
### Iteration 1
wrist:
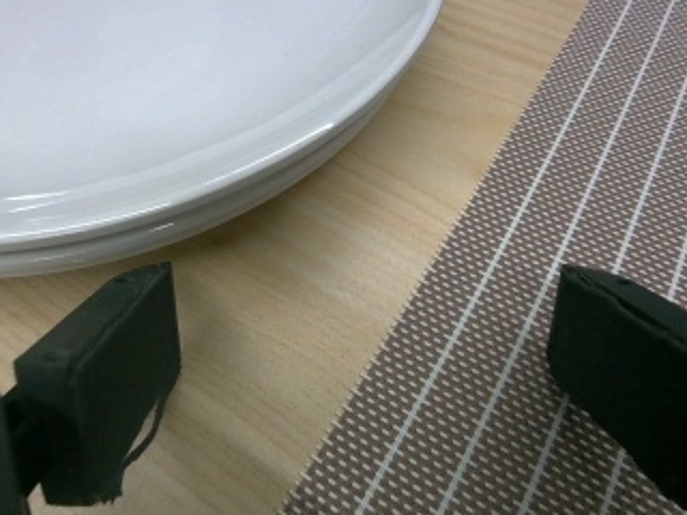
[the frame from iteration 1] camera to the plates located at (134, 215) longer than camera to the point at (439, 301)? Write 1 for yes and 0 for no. 0

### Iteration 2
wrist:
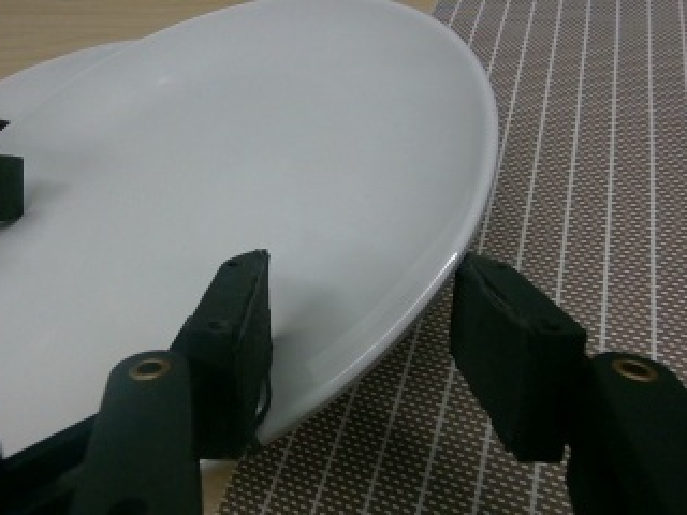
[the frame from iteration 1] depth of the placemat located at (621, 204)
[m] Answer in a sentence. The placemat located at (621, 204) is at a depth of 0.125 m.
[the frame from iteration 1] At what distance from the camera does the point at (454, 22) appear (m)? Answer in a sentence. The range from the camera to the point at (454, 22) is 0.161 m.
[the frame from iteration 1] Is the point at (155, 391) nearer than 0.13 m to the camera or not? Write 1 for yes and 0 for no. 1
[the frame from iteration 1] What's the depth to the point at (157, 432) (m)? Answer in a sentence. The point at (157, 432) is at a depth of 0.094 m.
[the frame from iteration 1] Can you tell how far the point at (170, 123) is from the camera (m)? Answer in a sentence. Looking through the camera, the point at (170, 123) is about 0.130 m away.
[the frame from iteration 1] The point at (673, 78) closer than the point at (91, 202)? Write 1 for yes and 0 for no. 0
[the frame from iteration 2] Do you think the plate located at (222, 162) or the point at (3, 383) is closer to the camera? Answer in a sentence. Between the plate located at (222, 162) and the point at (3, 383), the lens is nearest to the point at (3, 383).
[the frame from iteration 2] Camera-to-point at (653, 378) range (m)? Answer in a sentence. By my estimate, the point at (653, 378) is 0.065 m from the camera.
